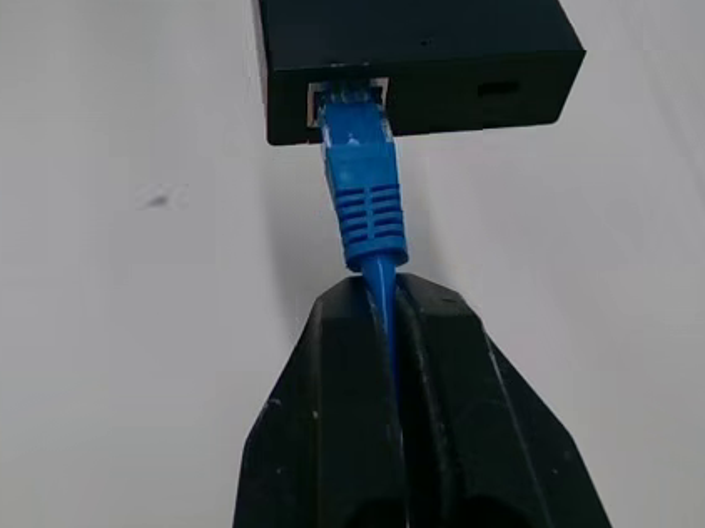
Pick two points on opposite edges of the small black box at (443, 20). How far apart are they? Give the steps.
True size ≈ 5.5 cm
Edges: (260, 34), (561, 11)
Apparent size = √((561 − 260)² + (34 − 11)²) = 302 px
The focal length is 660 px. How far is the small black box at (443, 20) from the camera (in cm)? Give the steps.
Depth = focal length × true size ÷ apparent size = 660 × 5.5 ÷ 302 = 12.0 cm
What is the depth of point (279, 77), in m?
0.11
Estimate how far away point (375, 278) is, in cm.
9.4
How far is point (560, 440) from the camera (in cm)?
6.7
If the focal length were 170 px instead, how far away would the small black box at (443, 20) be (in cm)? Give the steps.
Depth = focal length × true size ÷ apparent size = 170 × 5.5 ÷ 302 = 3.1 cm
